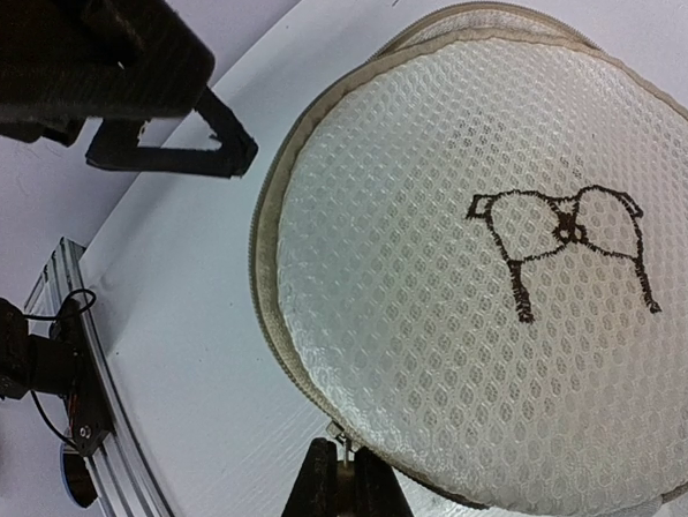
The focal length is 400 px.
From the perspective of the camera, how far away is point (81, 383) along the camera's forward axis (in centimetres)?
35.5

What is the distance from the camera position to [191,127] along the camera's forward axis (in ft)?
1.491

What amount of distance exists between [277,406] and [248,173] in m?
0.217

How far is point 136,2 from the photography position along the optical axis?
63 millimetres

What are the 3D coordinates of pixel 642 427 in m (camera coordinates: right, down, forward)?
(0.062, 0.035, 0.061)

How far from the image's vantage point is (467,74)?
0.113 m

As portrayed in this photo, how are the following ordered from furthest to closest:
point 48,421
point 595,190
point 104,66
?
point 48,421, point 595,190, point 104,66

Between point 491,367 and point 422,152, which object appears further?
point 422,152

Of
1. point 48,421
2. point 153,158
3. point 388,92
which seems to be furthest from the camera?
point 48,421

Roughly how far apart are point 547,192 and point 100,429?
419mm

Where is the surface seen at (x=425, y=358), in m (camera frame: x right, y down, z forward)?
(0.016, 0.020, 0.076)

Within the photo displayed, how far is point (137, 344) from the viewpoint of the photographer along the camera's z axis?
362mm

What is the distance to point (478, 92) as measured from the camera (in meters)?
0.109

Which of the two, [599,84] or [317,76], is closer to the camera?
[599,84]

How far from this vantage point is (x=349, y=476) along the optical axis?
0.077 m

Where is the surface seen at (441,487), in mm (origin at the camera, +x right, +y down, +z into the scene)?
(19, 45, 67)

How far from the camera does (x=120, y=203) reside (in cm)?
47.5

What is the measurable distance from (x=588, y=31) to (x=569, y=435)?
342 millimetres

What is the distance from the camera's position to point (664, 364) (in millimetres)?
67

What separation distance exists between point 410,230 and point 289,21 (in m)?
0.470

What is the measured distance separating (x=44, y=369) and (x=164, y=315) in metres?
0.155

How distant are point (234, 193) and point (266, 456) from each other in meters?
0.237

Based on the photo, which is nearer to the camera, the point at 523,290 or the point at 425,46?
the point at 523,290
